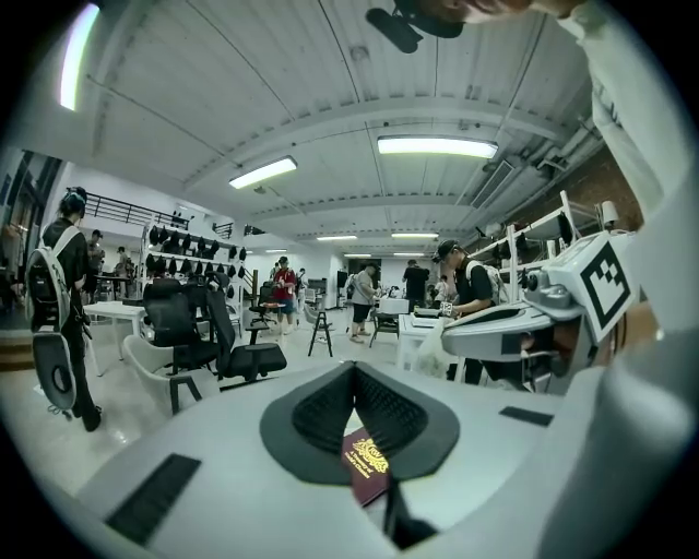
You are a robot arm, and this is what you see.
| proximity winner the point at (249, 152) vs the point at (473, 181) | the point at (249, 152) |
| nearest to cam (the point at (366, 234)|the point at (477, 211)) | the point at (477, 211) |
| the point at (418, 217)-the point at (425, 169) closer to camera | the point at (425, 169) |
| dist the point at (473, 181) to the point at (249, 152) | 10.8 feet |
| the point at (233, 262) camera depth | 10.1 feet |
| measured distance the point at (366, 234) to the point at (425, 169) | 8.9 feet |
